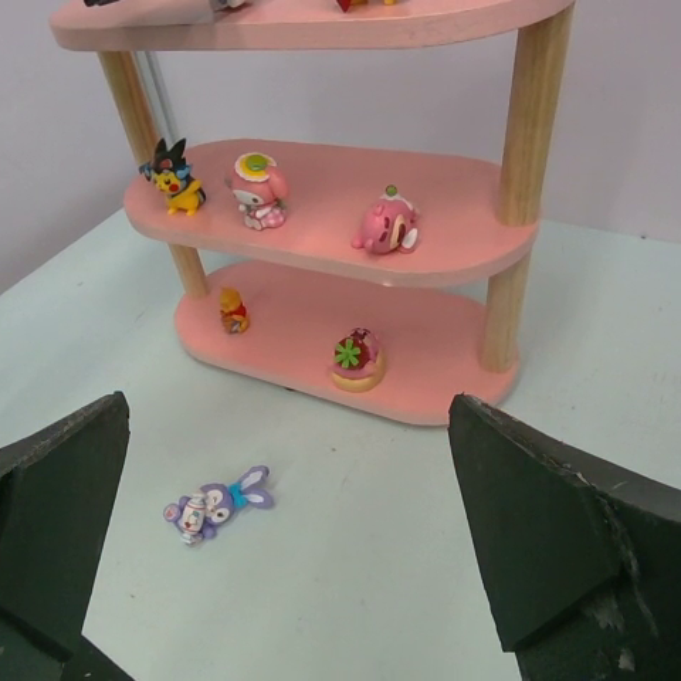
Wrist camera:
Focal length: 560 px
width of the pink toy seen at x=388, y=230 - 43 millimetres.
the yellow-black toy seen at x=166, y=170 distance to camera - 466 millimetres.
